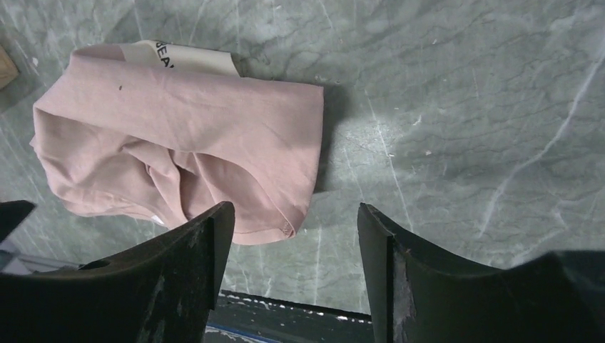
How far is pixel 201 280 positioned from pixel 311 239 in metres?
0.122

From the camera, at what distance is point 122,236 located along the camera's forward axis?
36.4 centimetres

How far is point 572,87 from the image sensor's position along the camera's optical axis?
4.53 inches

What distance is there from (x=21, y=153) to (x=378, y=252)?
46.0cm

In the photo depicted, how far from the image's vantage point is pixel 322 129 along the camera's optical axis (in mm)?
160

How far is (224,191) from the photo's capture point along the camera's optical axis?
0.656 feet

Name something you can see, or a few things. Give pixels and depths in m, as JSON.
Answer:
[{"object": "pink underwear", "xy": [179, 136], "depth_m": 0.167}]

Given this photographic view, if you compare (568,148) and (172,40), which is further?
(172,40)

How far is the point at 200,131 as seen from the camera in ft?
0.546

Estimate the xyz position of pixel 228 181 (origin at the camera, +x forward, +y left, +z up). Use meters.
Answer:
(0.202, 0.052, -0.008)

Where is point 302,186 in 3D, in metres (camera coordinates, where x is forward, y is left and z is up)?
(0.179, 0.003, -0.010)

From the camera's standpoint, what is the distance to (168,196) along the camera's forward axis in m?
0.235

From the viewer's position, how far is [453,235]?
0.554 feet

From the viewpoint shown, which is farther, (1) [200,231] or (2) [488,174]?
(2) [488,174]

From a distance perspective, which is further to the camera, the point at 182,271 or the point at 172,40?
the point at 172,40

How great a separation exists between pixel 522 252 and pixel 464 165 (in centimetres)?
5.7

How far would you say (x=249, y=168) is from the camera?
0.185 meters

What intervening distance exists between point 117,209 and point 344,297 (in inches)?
8.32
